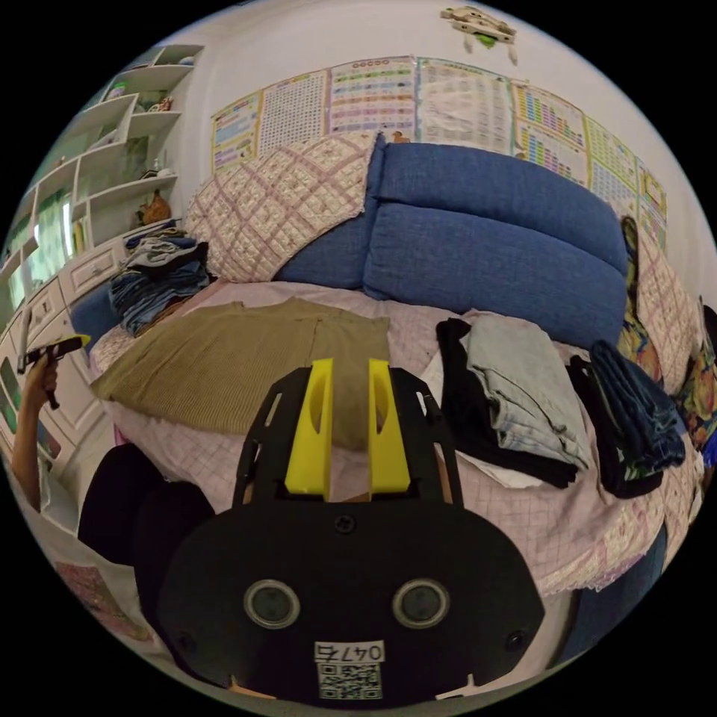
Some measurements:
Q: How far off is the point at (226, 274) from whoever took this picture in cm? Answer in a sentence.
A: From the lens, the point at (226, 274) is about 129.4 centimeters away.
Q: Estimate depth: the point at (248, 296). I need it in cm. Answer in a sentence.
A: The camera depth at the point at (248, 296) is 111.1 centimeters.
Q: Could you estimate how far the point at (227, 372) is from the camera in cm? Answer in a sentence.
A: From where the picture was taken, the point at (227, 372) is about 66.3 centimeters away.
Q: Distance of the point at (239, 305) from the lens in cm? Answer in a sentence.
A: Measured from the camera, the point at (239, 305) is 102.6 centimeters away.
